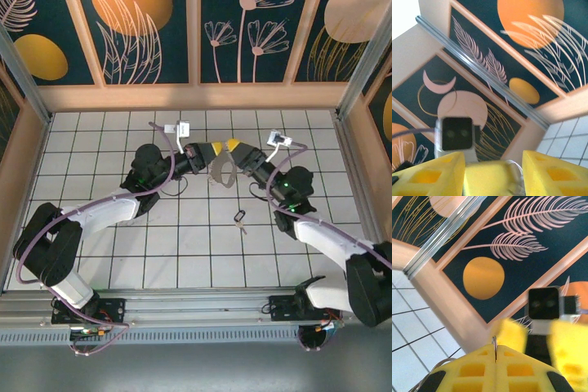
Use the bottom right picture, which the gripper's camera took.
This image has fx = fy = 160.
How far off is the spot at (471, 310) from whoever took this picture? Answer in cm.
69.2 centimeters
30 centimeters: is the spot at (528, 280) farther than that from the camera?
Yes
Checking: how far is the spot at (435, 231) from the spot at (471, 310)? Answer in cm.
36.3 centimeters
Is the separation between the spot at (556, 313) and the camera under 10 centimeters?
No
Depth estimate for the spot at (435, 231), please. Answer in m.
0.674 meters
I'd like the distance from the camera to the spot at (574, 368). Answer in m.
0.099 meters
